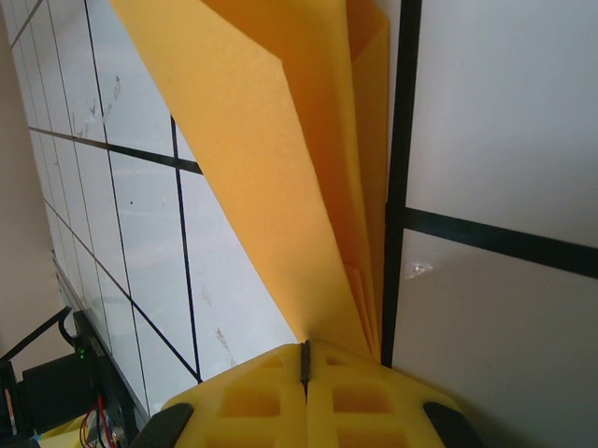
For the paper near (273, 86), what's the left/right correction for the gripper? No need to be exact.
6 millimetres left
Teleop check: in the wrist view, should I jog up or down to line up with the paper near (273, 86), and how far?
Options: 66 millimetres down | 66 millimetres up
66 millimetres up
